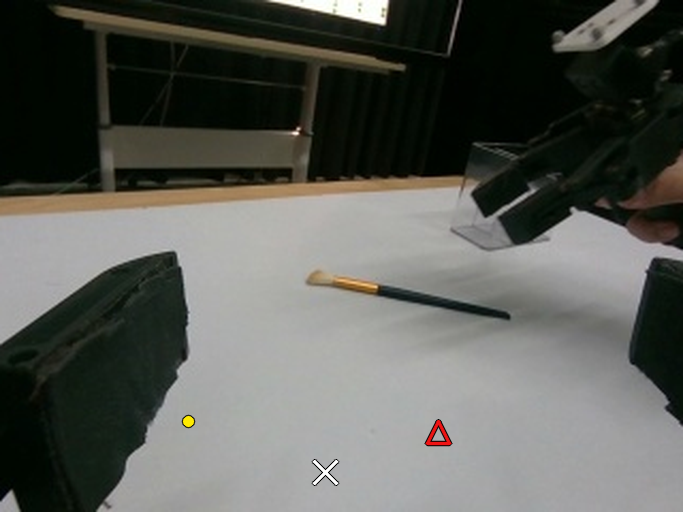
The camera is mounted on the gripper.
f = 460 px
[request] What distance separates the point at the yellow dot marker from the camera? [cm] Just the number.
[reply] 22.8
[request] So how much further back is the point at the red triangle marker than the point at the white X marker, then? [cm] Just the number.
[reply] 3.3
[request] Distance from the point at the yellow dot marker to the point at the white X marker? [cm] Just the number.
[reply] 7.1
